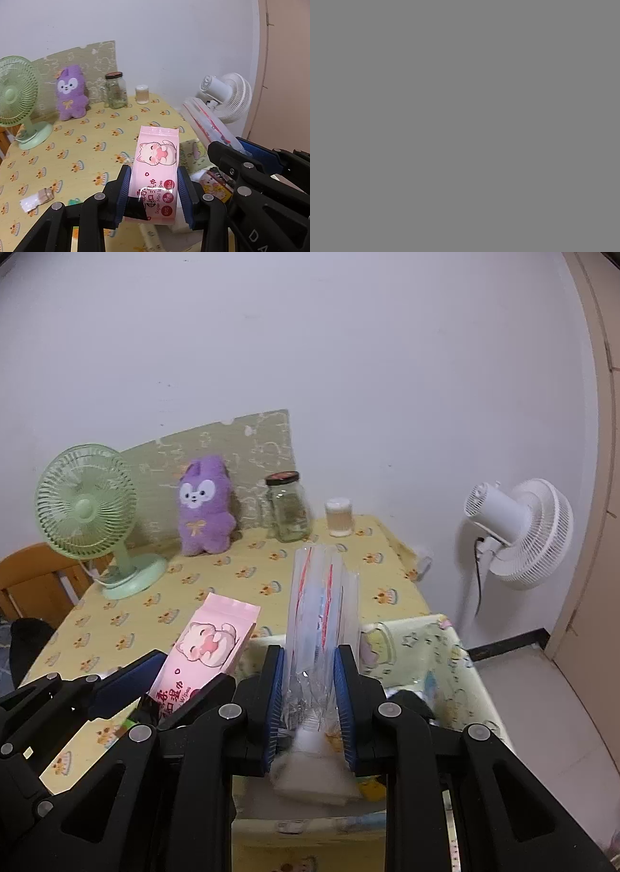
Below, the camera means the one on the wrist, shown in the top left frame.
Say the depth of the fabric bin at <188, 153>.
24.1 cm
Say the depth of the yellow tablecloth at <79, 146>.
38.9 cm
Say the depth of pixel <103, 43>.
53.4 cm
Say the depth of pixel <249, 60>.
88.1 cm
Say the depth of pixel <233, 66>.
85.3 cm
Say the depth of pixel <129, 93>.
69.7 cm
